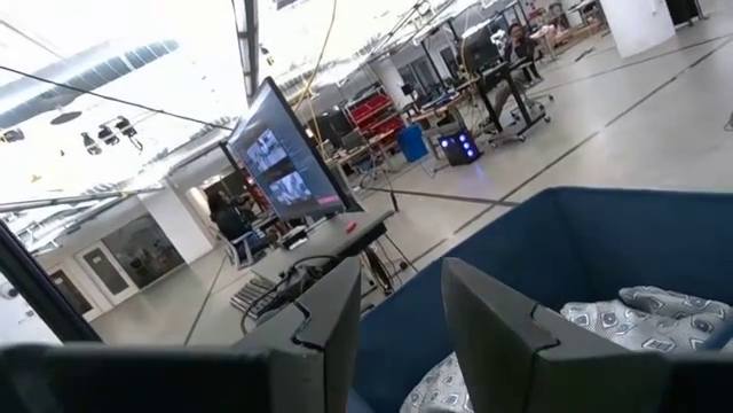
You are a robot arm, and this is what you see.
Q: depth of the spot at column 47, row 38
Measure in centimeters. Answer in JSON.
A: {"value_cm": 275}
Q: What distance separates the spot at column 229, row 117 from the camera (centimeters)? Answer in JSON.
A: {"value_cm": 446}
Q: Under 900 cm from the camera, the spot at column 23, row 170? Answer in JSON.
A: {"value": true}
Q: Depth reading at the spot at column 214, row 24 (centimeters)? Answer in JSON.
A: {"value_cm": 337}
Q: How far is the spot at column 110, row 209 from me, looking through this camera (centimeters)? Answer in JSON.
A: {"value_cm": 426}
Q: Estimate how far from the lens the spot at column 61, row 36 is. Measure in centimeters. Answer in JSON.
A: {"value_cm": 279}
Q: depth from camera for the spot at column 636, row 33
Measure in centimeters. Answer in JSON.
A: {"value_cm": 402}
